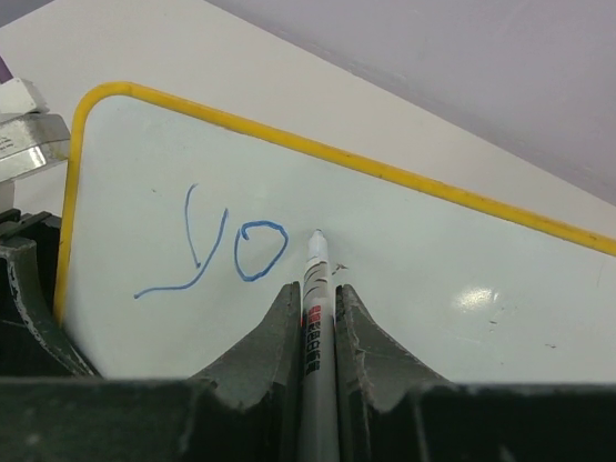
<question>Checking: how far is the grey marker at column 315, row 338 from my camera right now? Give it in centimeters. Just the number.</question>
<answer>11.7</answer>
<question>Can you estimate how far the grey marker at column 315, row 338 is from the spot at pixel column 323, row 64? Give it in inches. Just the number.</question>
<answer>22.3</answer>
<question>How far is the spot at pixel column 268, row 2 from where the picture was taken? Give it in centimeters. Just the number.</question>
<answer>63.4</answer>
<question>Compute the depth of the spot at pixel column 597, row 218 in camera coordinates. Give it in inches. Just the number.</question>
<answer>21.1</answer>
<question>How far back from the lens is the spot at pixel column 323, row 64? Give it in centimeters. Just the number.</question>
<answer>62.9</answer>
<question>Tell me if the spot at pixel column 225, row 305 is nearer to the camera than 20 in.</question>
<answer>yes</answer>
